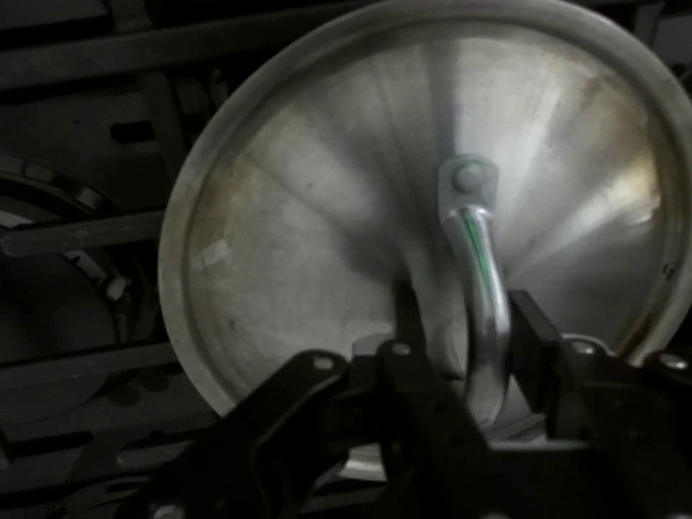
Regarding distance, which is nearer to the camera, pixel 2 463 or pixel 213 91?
pixel 213 91

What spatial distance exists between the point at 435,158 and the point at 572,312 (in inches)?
2.95

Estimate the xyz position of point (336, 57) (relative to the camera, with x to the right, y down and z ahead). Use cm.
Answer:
(-0.2, -5.5, 14.5)

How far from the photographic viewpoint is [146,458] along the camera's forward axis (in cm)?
22.3

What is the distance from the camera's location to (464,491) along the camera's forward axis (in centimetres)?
7.3

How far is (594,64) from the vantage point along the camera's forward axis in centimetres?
14.9

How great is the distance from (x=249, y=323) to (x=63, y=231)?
0.064m

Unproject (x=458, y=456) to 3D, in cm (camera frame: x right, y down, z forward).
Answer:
(1.8, 3.1, 8.2)

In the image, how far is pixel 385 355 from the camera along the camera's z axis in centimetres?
12.3

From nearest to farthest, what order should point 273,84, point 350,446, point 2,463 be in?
1. point 350,446
2. point 273,84
3. point 2,463

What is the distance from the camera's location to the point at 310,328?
0.589ft

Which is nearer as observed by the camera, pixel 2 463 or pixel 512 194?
pixel 512 194

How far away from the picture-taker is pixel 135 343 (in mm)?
194

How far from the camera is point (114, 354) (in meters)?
0.193

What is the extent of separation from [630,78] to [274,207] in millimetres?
112

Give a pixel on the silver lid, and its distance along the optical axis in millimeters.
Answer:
(305, 281), 174 millimeters

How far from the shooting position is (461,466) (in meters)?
0.079
